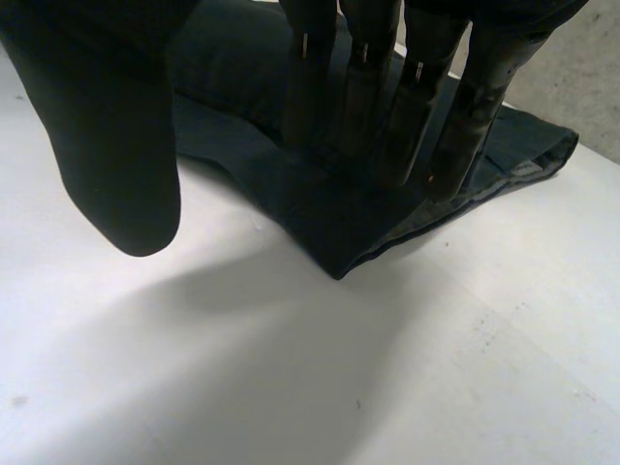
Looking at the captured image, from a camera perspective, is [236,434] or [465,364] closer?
[236,434]

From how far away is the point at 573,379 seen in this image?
0.560ft

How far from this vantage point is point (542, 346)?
18.2cm

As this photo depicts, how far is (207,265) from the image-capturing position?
158 millimetres

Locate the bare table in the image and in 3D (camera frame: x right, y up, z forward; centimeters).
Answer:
[290, 368], at (-0.6, -4.9, 13.3)

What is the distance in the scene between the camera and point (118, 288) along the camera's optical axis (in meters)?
0.139

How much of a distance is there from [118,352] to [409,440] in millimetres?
99

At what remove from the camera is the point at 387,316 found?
0.540 ft

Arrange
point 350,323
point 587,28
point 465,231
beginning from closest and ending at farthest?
1. point 350,323
2. point 465,231
3. point 587,28

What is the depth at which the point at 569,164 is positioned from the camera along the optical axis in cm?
45.8

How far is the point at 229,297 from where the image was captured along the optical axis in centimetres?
14.9

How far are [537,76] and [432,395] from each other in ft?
2.106

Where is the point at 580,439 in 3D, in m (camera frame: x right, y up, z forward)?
(0.107, -0.082, 0.147)

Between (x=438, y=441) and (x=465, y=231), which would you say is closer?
(x=438, y=441)

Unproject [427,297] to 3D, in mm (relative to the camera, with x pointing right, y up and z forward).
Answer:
(58, -33, 182)

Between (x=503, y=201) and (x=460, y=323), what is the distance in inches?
6.45

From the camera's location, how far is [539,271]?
234 mm

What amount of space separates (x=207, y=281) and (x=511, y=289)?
0.164 metres
